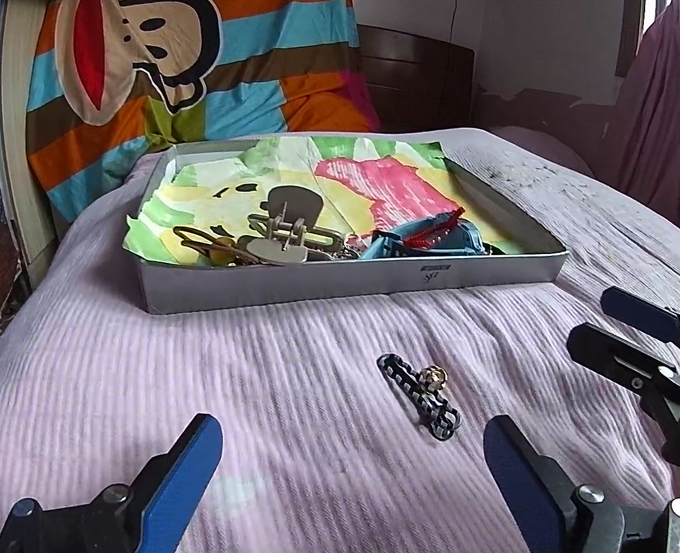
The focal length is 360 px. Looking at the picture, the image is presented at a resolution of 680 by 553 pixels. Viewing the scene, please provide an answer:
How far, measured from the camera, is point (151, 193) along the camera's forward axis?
263mm

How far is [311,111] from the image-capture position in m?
1.20

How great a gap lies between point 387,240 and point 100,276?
19.6 centimetres

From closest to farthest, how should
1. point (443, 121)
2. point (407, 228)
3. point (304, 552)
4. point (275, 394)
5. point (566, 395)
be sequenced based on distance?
point (304, 552) → point (275, 394) → point (566, 395) → point (407, 228) → point (443, 121)

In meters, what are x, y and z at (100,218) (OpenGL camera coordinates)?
(-0.282, 0.076, -0.360)

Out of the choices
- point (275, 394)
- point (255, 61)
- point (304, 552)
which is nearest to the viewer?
point (304, 552)

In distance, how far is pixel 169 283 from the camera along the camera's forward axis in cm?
18.0

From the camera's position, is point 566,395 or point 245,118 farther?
point 245,118

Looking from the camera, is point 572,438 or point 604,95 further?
point 604,95

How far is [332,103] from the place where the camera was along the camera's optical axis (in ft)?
4.09

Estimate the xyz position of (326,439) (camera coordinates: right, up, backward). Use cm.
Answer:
(-0.6, -6.8, -14.1)

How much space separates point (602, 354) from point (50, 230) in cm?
154.1

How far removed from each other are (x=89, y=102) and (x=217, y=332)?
120.2cm

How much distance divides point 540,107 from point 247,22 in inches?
48.30

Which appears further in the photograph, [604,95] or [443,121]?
[443,121]

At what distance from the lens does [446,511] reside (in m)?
0.12

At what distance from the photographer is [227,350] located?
0.573 feet

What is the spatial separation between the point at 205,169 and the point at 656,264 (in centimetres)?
51.8

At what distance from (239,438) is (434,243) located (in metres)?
0.18

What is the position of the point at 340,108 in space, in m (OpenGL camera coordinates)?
(-0.001, 0.627, -1.252)

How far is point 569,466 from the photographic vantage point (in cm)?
14.2

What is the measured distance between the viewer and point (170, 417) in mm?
130

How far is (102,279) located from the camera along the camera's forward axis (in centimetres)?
19.2
